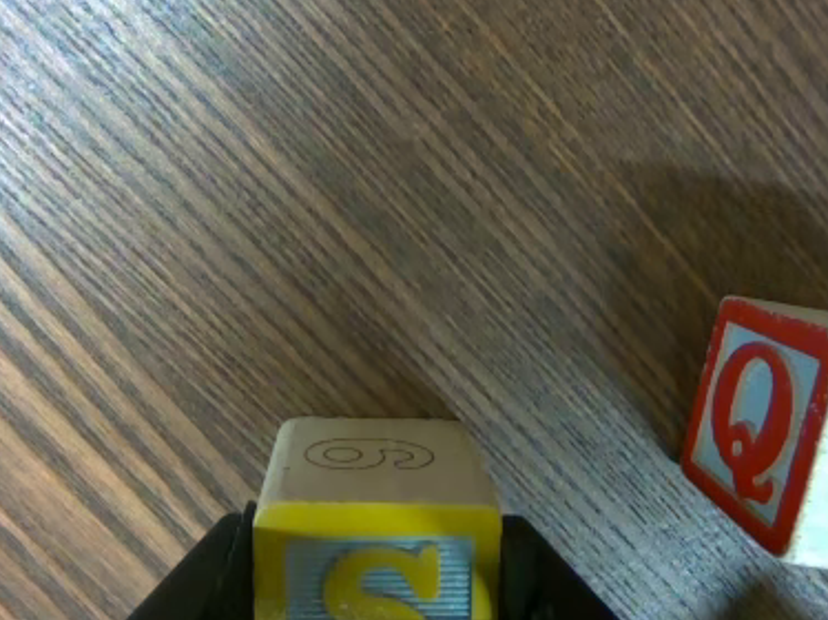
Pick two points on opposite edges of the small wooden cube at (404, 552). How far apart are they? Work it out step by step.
Physical size: about 2.8 cm
Opposite edges: (255, 552), (499, 552)
Size in pixels = 499 - 255 = 244 px
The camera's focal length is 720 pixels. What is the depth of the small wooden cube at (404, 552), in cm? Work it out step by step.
Distance = focal length * physical size / size in pixels = 720 * 2.8 / 244 = 8.3 cm
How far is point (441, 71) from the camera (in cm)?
10.5
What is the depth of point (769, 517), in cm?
9.1
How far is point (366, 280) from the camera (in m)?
0.11
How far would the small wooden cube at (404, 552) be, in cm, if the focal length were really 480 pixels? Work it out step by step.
Distance = focal length * physical size / size in pixels = 480 * 2.8 / 244 = 5.5 cm
